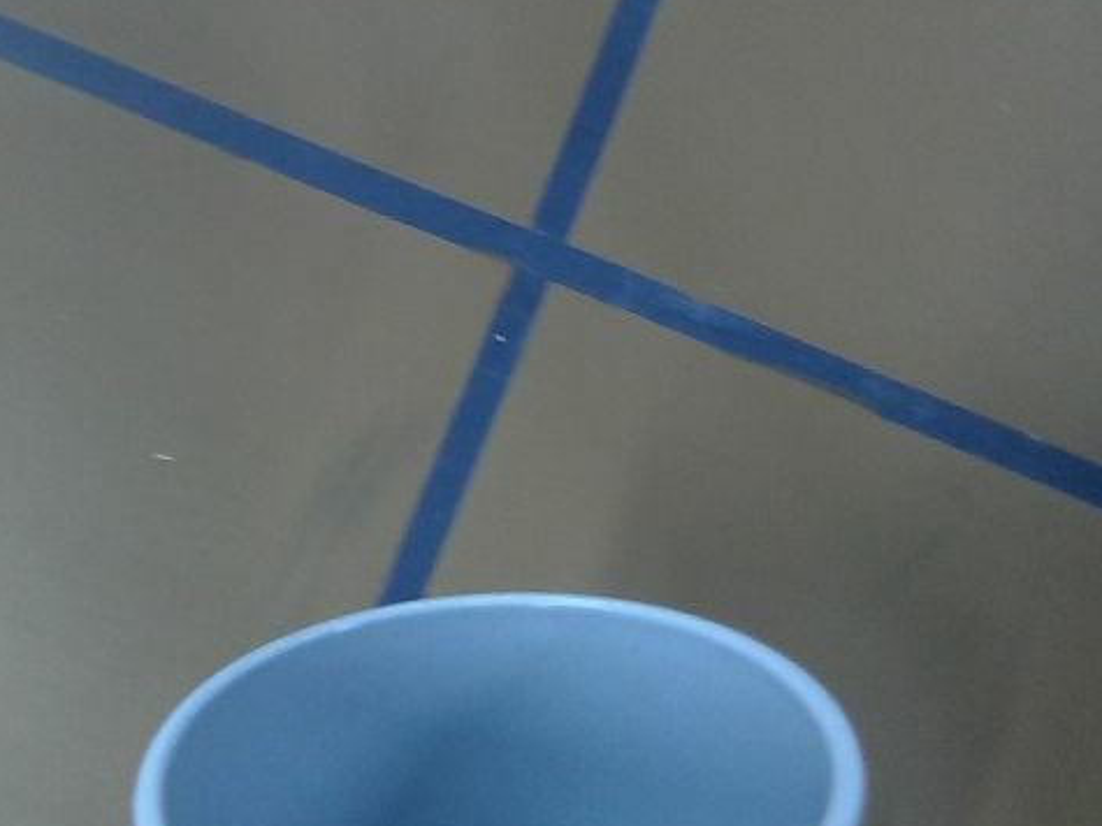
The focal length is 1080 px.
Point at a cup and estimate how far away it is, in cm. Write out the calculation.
Location: (520, 799)
Edges: (135, 801), (864, 801)
Size in pixels = 864 - 135 = 729 px
Real size ~ 9.7 cm
Distance from the camera = focal length * real size / size in pixels = 1080 * 9.7 / 729 = 14.4 cm
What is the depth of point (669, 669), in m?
0.153
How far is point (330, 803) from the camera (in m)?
0.154
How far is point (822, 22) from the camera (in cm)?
26.5
